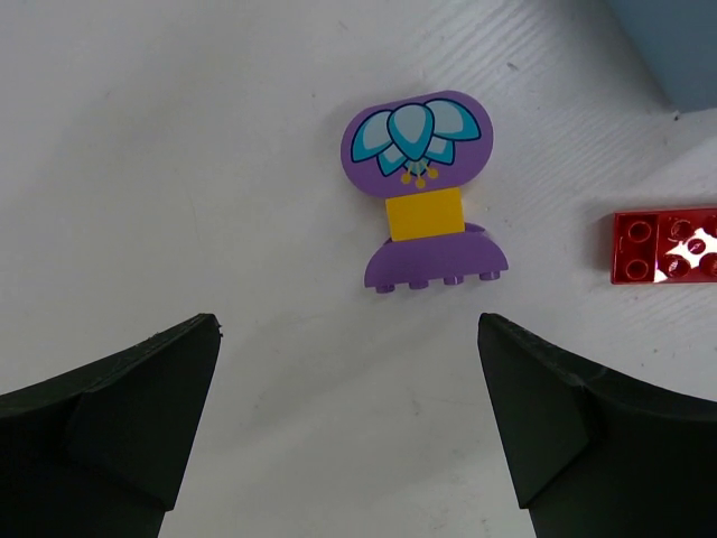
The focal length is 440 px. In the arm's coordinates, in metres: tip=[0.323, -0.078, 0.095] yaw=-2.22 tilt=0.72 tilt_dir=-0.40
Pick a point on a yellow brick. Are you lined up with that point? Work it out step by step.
Yellow brick: pixel (431, 213)
Going straight down, the gripper lands at: (373, 289)
Offset right in the image ~ 0.025 m
Offset up in the image ~ 0.034 m
Image right, in the arm's axes = (cos(yaw), sin(yaw)) = (cos(-2.22), sin(-2.22)) = (-0.605, -0.797)
Image up, in the arm's axes = (-sin(yaw), cos(yaw)) = (0.797, -0.605)
Move = offset right * image right + offset up * image up = 0.025 * (-0.605, -0.797) + 0.034 * (0.797, -0.605) = (0.012, -0.040) m
New position = tip + move = (0.323, -0.078) + (0.012, -0.040) = (0.335, -0.118) m
Distance to move = sqrt(0.012**2 + (-0.040)**2) = 0.042 m
Lined up (within 0.02 m)? 0.042 >= 0.02, so no
